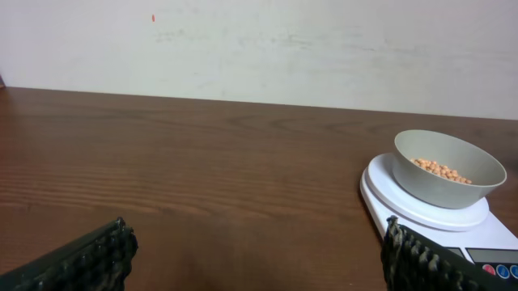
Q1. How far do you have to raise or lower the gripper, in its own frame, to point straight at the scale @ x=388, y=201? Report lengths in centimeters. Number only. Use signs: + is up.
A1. -12.6

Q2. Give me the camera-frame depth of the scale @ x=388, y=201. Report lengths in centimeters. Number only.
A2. 31.4

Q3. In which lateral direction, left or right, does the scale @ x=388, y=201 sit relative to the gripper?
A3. right

